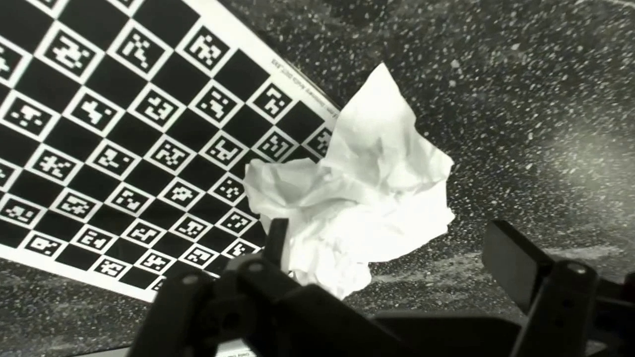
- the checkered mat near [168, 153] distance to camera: 7.8 inches.
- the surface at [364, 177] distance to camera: 8.1 inches.
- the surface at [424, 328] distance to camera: 3.6 inches.
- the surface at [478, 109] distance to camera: 8.8 inches.
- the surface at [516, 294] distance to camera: 5.3 inches.
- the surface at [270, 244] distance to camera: 5.2 inches.
